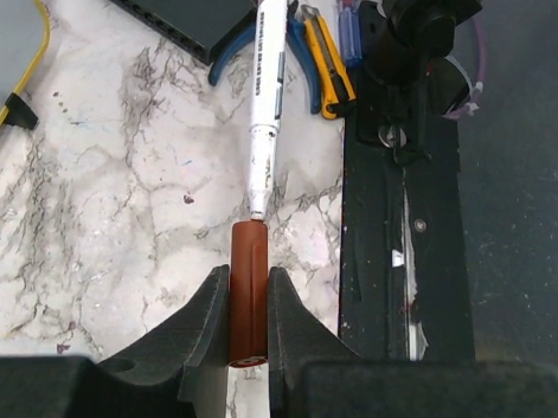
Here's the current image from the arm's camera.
How far is the red-brown plastic cap seen at <247, 291> away from the yellow utility knife seen at <322, 62>? Give it in metres. Round it. Just the number. -> 0.40
How far is the spot at pixel <389, 127> away from the spot at pixel <371, 397>? Give it in metres. Round it. Just the number. -> 0.47
How far is the spot at pixel <44, 173> away from the spot at pixel <17, 20>? Give it in metres. Round it. Just the number. -> 0.12
How far is the spot at pixel <233, 321> away from the spot at pixel <228, 184>? Give it in metres. Round it. Just the number. -> 0.30
If I'm looking through this camera, how far away is the yellow utility knife seen at <322, 62>? Give it in metres. Round it. Just the number. -> 0.49
Answer this for the image: the red-brown plastic cap seen at <247, 291> closer to the camera than the spot at pixel <44, 173>? -> Yes.
I want the depth gap: how far behind the spot at pixel <17, 20> is the spot at pixel <389, 127>? Give it in metres. Round it. Just the number. -> 0.11
Give the depth of the spot at pixel <371, 397> relative to the camera. Give it in metres. Round it. Just the number. -> 0.03
